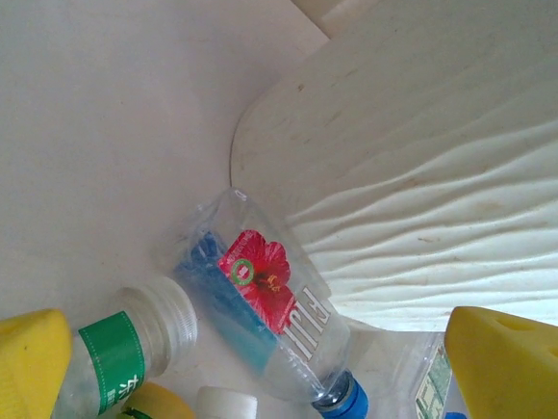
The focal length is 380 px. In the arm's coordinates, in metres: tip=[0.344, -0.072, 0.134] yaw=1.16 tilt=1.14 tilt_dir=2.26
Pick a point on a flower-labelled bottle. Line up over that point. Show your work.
Flower-labelled bottle: pixel (270, 304)
Where the gripper would land: (120, 349)
Offset right in the image: about 0.074 m
Offset up in the image: about 0.025 m
Image right, in the arm's axes = (cos(yaw), sin(yaw)) = (cos(1.16), sin(1.16)) = (0.399, 0.917)
Image up, in the arm's axes = (-sin(yaw), cos(yaw)) = (-0.917, 0.399)
Move = offset right * image right + offset up * image up = 0.074 * (0.399, 0.917) + 0.025 * (-0.917, 0.399) = (0.007, 0.078) m
Target = tip + move = (0.344, -0.072) + (0.007, 0.078) = (0.351, 0.006) m
Distance to move = sqrt(0.007^2 + 0.078^2) = 0.078 m
Lined up to begin with (within 0.02 m)? 0.078 >= 0.02, so no
